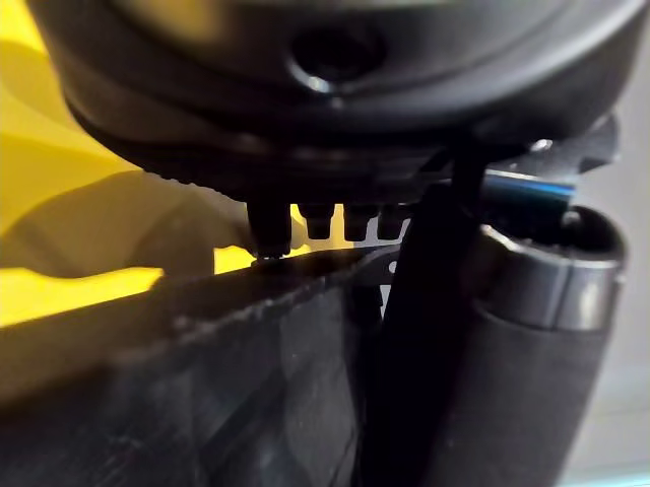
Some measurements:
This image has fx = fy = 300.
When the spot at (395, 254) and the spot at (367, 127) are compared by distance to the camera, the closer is the spot at (367, 127).
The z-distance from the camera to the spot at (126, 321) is 61 millimeters.
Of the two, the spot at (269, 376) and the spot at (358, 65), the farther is the spot at (269, 376).
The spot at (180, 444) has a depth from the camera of 63 millimeters.
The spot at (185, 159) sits 62 millimeters from the camera.
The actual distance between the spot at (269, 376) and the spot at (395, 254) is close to 62 millimeters.
